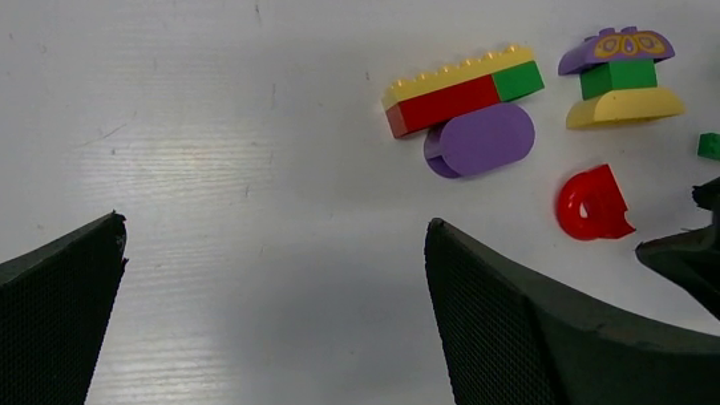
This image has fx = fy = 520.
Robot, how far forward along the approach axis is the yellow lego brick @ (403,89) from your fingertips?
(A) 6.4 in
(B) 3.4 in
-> (A)
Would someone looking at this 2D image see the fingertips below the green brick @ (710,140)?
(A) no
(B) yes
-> (B)
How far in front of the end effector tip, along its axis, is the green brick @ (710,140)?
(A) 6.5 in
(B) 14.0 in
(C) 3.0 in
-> (A)
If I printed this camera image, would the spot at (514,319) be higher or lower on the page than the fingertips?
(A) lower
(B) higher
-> (A)
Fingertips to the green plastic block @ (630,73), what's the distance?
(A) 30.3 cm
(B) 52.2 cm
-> (A)
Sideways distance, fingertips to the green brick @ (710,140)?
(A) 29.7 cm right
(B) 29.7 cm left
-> (A)
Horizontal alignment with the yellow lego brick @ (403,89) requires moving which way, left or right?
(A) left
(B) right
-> (B)
